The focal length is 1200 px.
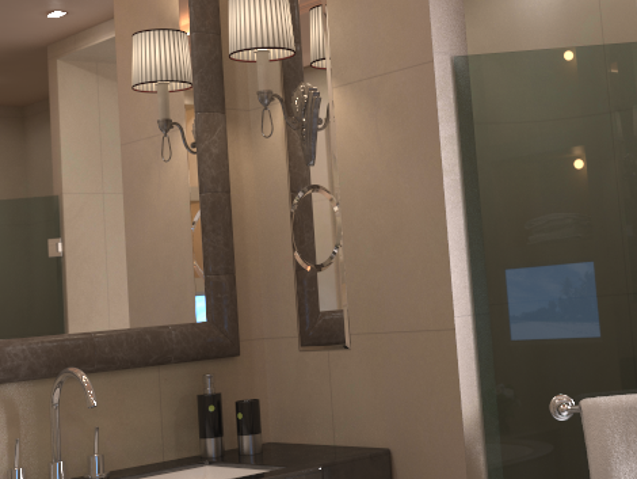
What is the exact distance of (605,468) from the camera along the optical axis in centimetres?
271

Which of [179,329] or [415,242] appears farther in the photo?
[179,329]

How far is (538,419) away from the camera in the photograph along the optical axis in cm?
597

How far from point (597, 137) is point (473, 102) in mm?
698

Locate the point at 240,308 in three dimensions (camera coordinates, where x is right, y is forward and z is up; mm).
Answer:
(-210, 3349, -187)

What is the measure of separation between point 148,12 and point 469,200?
2.70 m

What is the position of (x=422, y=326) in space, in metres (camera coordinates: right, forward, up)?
(0.25, 2.91, -0.21)

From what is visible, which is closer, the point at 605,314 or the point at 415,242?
the point at 415,242

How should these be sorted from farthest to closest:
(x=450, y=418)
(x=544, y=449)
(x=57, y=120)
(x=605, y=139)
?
(x=605, y=139) → (x=544, y=449) → (x=57, y=120) → (x=450, y=418)

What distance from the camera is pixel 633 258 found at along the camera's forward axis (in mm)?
6186

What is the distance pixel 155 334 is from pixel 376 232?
621 millimetres

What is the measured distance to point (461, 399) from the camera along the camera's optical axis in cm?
281

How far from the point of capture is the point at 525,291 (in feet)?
20.1

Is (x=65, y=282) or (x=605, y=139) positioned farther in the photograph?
(x=605, y=139)

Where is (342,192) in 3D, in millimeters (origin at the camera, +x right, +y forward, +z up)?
(62, 3124, 123)

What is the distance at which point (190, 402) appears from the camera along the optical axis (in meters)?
3.23

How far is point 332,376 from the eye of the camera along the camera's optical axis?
3169mm

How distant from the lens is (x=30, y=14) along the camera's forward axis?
300 cm

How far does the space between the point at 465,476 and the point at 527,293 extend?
3415mm

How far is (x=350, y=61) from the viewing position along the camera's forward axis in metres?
3.09

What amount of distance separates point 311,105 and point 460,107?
2.66m

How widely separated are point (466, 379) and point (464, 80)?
317cm

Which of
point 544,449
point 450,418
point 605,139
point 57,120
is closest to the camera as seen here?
point 450,418
